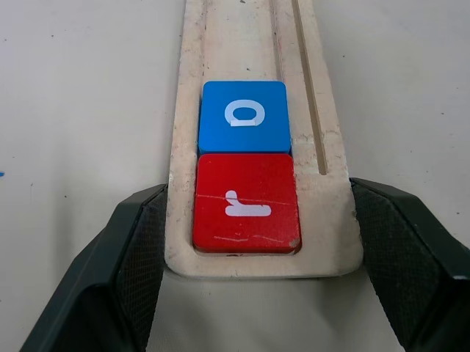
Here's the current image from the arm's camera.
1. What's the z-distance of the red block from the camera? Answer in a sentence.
From the lens, the red block is about 90 mm away.
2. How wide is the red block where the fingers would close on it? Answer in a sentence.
A grasp on the red block requires a jaw opening of about 32 mm.
